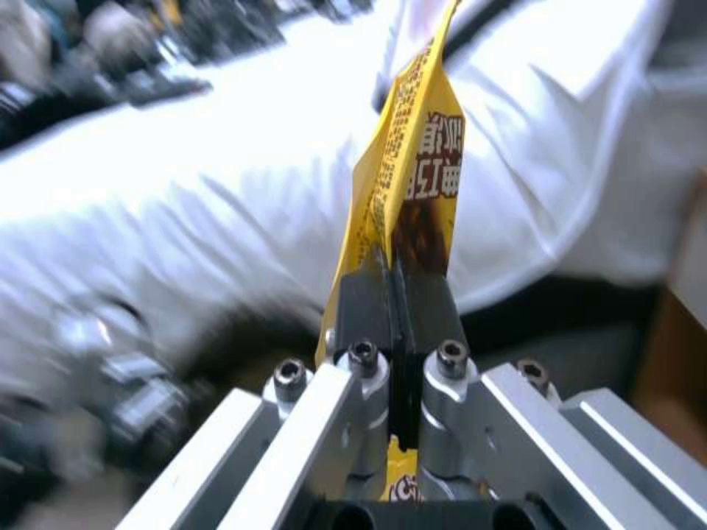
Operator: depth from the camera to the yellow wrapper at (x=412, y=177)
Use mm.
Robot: 126 mm
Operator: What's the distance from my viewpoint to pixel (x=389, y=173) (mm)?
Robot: 129 mm
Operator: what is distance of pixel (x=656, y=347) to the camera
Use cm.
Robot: 62.6 cm
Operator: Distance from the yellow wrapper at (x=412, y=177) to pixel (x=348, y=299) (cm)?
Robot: 4.0 cm
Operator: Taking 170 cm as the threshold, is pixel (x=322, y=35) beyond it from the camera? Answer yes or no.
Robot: no
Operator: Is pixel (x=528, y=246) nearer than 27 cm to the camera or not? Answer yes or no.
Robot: no
